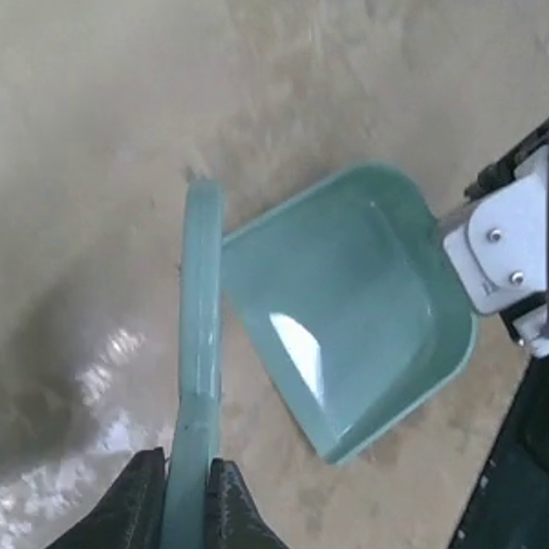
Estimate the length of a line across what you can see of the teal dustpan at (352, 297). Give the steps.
Real span ≈ 14.4 cm
Endpoints: (297, 197), (414, 409)
Span in the image = sqrt((414 - 297)^2 + (409 - 197)^2) = 242 px
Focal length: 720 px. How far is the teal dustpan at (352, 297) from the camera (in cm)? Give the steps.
Depth = focal length * real span / span in the image = 720 * 14.4 / 242 = 42.8 cm
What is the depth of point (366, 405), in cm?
43.5
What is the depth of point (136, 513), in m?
0.107
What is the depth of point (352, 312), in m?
0.430
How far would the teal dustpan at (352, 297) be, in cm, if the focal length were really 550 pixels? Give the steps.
Depth = focal length * real span / span in the image = 550 * 14.4 / 242 = 32.7 cm
